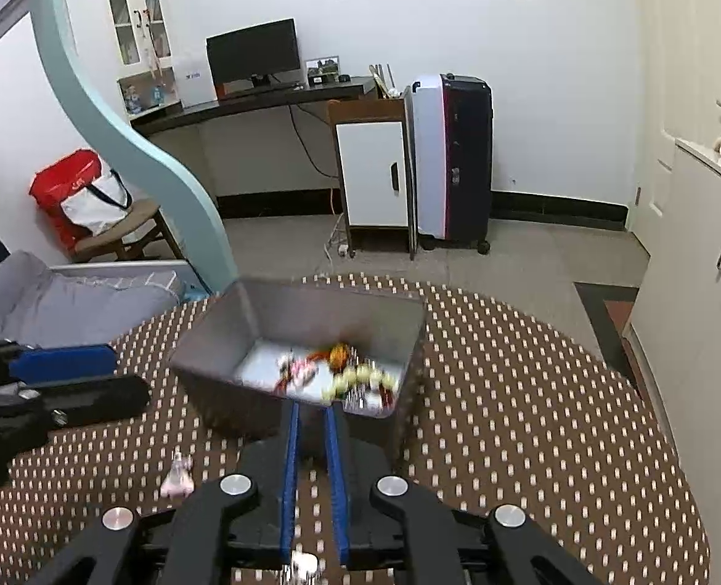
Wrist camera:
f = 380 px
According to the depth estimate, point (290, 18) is 1.63m from the camera.
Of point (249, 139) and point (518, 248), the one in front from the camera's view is point (518, 248).
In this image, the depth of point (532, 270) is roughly 1.59m.
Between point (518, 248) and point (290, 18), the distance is 1.66m.
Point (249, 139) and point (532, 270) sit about 1.72m from each other.
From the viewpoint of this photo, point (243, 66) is 1.72m away.
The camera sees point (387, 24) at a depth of 1.61m.
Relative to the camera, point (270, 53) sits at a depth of 1.68m.
